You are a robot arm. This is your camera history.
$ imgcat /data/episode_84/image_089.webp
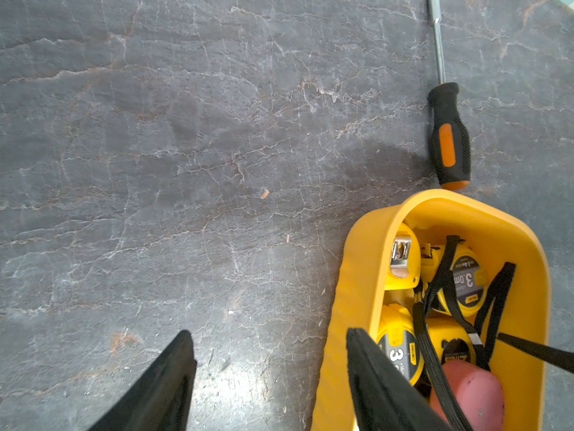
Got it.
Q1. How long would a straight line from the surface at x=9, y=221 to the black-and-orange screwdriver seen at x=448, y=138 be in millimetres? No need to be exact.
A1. 345

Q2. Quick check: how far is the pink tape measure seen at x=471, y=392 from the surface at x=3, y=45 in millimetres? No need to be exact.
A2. 401

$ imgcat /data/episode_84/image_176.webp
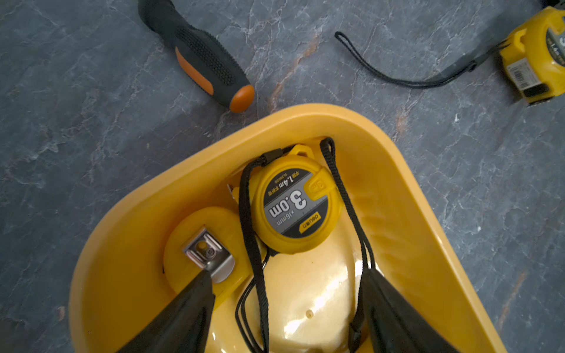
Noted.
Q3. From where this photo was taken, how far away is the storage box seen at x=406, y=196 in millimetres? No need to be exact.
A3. 103

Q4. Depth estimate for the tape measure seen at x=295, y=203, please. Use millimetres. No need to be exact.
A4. 123

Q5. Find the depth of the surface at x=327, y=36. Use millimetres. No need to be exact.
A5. 172

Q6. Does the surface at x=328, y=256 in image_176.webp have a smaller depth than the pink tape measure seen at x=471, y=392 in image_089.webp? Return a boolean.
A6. True

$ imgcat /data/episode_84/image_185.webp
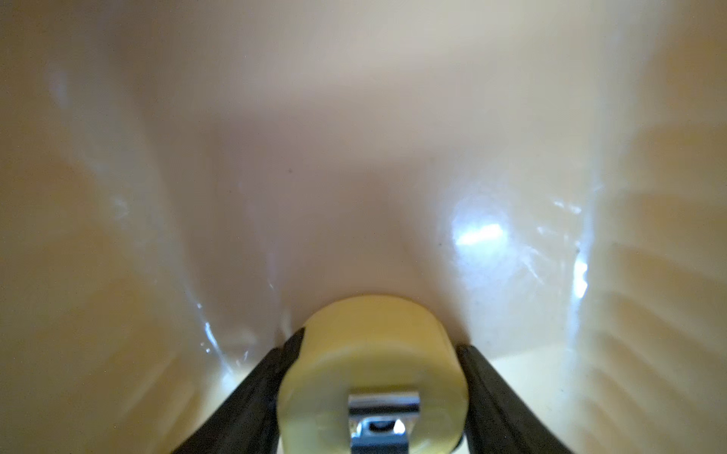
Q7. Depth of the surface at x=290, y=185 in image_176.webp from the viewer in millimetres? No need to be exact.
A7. 124

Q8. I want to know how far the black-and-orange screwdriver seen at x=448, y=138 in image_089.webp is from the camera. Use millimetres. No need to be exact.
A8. 235

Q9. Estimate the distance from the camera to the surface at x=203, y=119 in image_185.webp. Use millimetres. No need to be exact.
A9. 63

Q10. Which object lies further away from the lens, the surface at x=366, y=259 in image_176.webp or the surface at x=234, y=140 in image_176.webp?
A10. surface at x=366, y=259 in image_176.webp

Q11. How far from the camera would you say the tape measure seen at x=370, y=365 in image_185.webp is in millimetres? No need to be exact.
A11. 66

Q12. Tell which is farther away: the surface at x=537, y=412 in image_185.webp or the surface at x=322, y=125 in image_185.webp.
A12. surface at x=537, y=412 in image_185.webp

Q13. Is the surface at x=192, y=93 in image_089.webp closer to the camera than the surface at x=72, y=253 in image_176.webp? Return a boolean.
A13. False

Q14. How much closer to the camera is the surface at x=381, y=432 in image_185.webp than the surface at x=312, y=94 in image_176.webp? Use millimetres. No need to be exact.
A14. 98

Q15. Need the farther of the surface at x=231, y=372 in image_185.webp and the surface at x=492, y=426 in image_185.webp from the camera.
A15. surface at x=231, y=372 in image_185.webp

